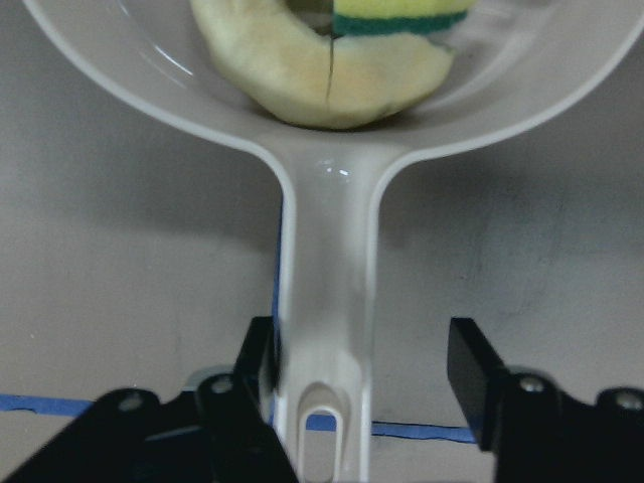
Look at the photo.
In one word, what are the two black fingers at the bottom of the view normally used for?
Gripping

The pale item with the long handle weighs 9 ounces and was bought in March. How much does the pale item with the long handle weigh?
9 ounces

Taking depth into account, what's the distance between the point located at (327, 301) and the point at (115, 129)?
around 0.128m

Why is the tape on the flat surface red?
The tape on the surface is blue, not red.

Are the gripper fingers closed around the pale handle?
No, they are open.

